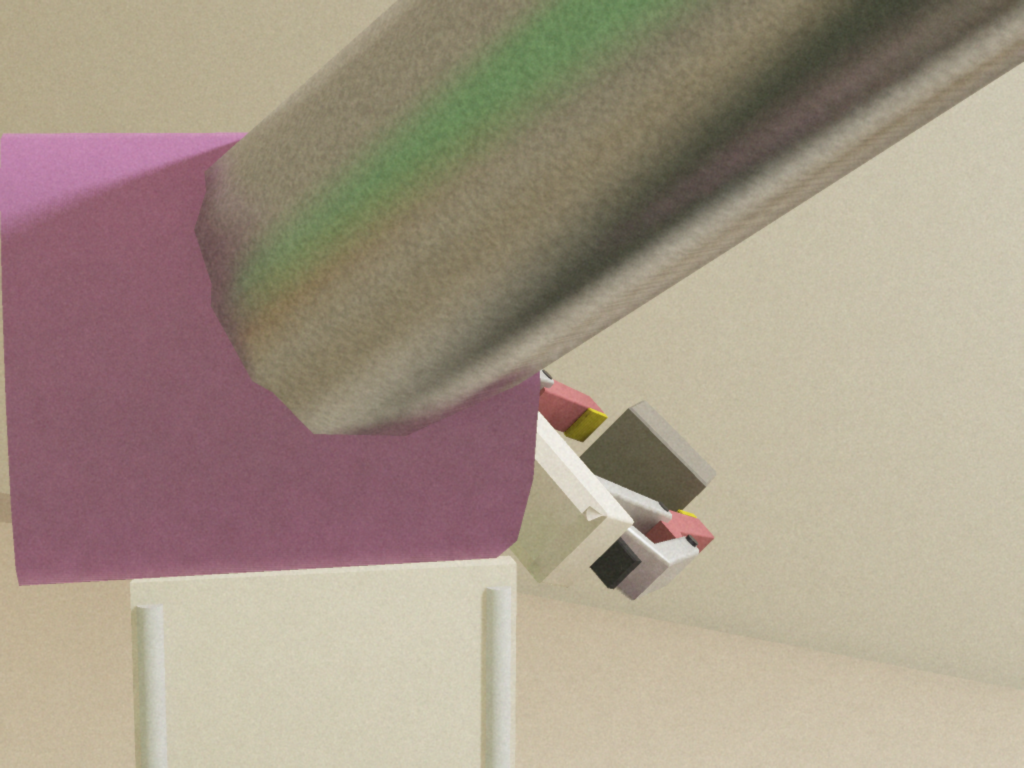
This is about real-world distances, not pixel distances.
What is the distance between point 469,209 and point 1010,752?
3.707 metres

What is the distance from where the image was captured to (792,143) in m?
0.320

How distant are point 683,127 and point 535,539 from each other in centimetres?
22.3

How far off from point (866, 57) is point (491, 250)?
0.082 meters

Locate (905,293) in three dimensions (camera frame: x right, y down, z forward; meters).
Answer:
(0.889, -0.204, 4.213)

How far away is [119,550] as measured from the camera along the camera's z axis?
1.329 ft

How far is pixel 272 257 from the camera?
1.226 ft

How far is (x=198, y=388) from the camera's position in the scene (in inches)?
15.20

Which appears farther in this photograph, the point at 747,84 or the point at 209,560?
the point at 209,560

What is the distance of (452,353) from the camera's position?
37.2 cm

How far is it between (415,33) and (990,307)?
3913 mm

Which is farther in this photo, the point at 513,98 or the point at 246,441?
the point at 246,441

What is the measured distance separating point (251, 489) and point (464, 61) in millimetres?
112

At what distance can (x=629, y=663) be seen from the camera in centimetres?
435.9

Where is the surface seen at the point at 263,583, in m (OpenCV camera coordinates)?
(-0.268, 0.215, 2.013)

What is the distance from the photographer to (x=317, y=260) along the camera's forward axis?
0.368 meters

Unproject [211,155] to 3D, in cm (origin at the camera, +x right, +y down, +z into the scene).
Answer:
(-6.6, -5.0, 41.1)

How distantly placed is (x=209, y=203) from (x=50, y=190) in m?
0.033

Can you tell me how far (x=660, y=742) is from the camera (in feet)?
12.664

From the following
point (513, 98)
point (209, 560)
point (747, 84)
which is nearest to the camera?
point (747, 84)

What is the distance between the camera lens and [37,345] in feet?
1.244

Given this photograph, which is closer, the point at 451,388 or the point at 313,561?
the point at 451,388

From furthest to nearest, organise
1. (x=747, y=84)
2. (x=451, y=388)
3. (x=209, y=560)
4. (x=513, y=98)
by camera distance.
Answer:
(x=209, y=560), (x=451, y=388), (x=513, y=98), (x=747, y=84)
